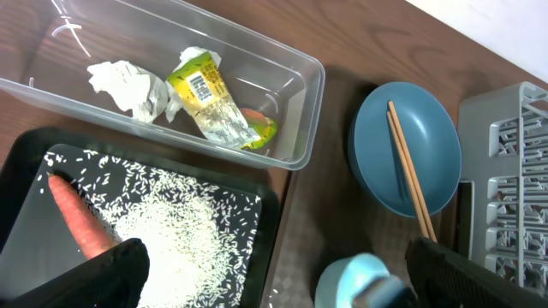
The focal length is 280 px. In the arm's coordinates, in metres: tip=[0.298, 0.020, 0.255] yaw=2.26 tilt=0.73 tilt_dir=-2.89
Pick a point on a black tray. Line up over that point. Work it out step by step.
Black tray: at (21, 197)
Spot straight below the gripper: (197, 220)
Error right in the image ≈ -0.176 m
Error up in the image ≈ 0.023 m
Image right, in the arm's axes = (cos(yaw), sin(yaw)) = (cos(2.26), sin(2.26)) = (-0.636, 0.772)
Image up, in the arm's axes = (-sin(yaw), cos(yaw)) = (-0.772, -0.636)
Move = error right * image right + error up * image up = -0.176 * (-0.636, 0.772) + 0.023 * (-0.772, -0.636) = (0.094, -0.150) m
Goal = tip + move = (0.298, 0.020) + (0.094, -0.150) = (0.392, -0.130) m
Length of the move = sqrt(0.094^2 + (-0.150)^2) = 0.177 m
Lined up already (within 0.02 m)? 0.177 >= 0.02, so no
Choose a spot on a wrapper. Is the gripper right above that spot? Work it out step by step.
Wrapper: at (214, 102)
Spot straight below the gripper: (197, 220)
Error right in the image ≈ 0.006 m
Error up in the image ≈ 0.133 m
Image right, in the arm's axes = (cos(yaw), sin(yaw)) = (cos(2.26), sin(2.26)) = (-0.636, 0.772)
Image up, in the arm's axes = (-sin(yaw), cos(yaw)) = (-0.772, -0.636)
Move = error right * image right + error up * image up = 0.006 * (-0.636, 0.772) + 0.133 * (-0.772, -0.636) = (-0.106, -0.080) m
Goal = tip + move = (0.298, 0.020) + (-0.106, -0.080) = (0.192, -0.060) m
Length of the move = sqrt((-0.106)^2 + (-0.080)^2) = 0.133 m
Lined up (within 0.02 m)? 0.133 >= 0.02, so no
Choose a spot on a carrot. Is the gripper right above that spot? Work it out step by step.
Carrot: at (77, 223)
Spot straight below the gripper: (197, 220)
Error right in the image ≈ -0.119 m
Error up in the image ≈ -0.003 m
Image right, in the arm's axes = (cos(yaw), sin(yaw)) = (cos(2.26), sin(2.26)) = (-0.636, 0.772)
Image up, in the arm's axes = (-sin(yaw), cos(yaw)) = (-0.772, -0.636)
Move = error right * image right + error up * image up = -0.119 * (-0.636, 0.772) + (-0.003) * (-0.772, -0.636) = (0.078, -0.090) m
Goal = tip + move = (0.298, 0.020) + (0.078, -0.090) = (0.376, -0.070) m
Length of the move = sqrt(0.078^2 + (-0.090)^2) = 0.119 m
Lined up (within 0.02 m)? 0.119 >= 0.02, so no
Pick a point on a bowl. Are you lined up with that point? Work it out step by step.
Bowl: at (355, 278)
Spot straight below the gripper: (197, 220)
Error right in the image ≈ 0.174 m
Error up in the image ≈ -0.063 m
Image right, in the arm's axes = (cos(yaw), sin(yaw)) = (cos(2.26), sin(2.26)) = (-0.636, 0.772)
Image up, in the arm's axes = (-sin(yaw), cos(yaw)) = (-0.772, -0.636)
Move = error right * image right + error up * image up = 0.174 * (-0.636, 0.772) + (-0.063) * (-0.772, -0.636) = (-0.062, 0.174) m
Goal = tip + move = (0.298, 0.020) + (-0.062, 0.174) = (0.236, 0.194) m
Length of the move = sqrt((-0.062)^2 + 0.174^2) = 0.185 m
Lined up (within 0.02 m)? 0.185 >= 0.02, so no
